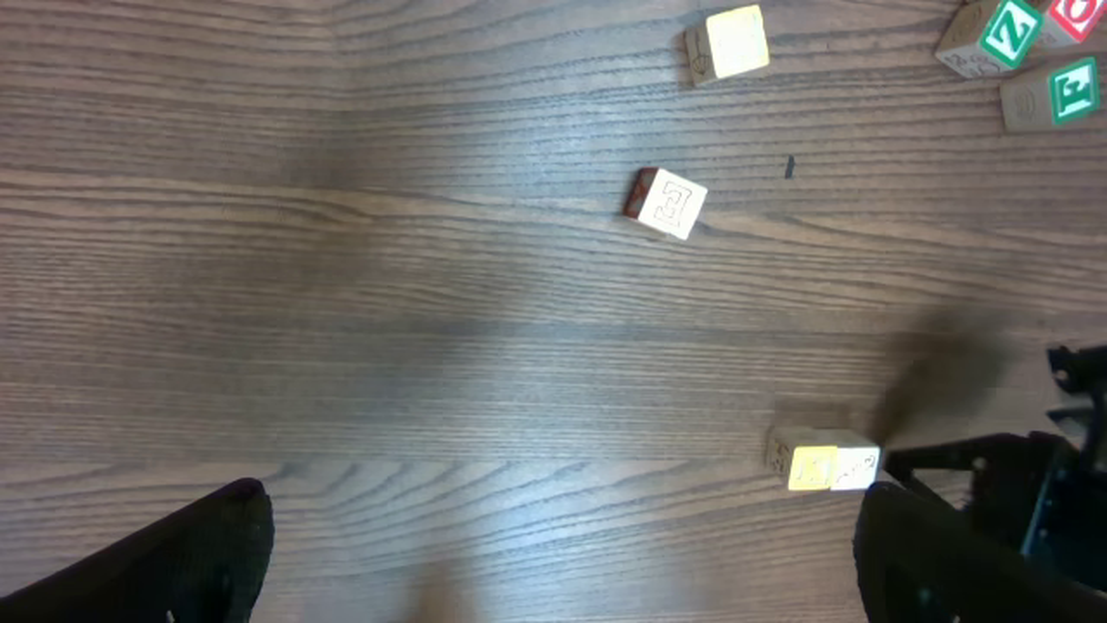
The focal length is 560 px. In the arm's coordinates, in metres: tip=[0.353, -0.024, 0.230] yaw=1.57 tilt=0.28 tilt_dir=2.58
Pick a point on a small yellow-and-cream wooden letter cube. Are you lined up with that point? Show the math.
Small yellow-and-cream wooden letter cube: pixel (824, 459)
Spot straight below the gripper: (492, 280)
Offset right in the picture: about 0.205 m
Offset up in the picture: about -0.112 m
Picture right, in the arm's axes = (cos(yaw), sin(yaw)) = (cos(1.57), sin(1.57)) = (0.001, 1.000)
Picture up, in the arm's axes = (-sin(yaw), cos(yaw)) = (-1.000, 0.001)
Move = offset right * picture right + offset up * picture up = 0.205 * (0.001, 1.000) + (-0.112) * (-1.000, 0.001) = (0.112, 0.205) m
New position = tip + move = (0.353, -0.024) + (0.112, 0.205) = (0.465, 0.181) m
Distance to move = sqrt(0.112^2 + 0.205^2) = 0.234 m
Lined up (within 0.02 m)? 0.234 >= 0.02, so no
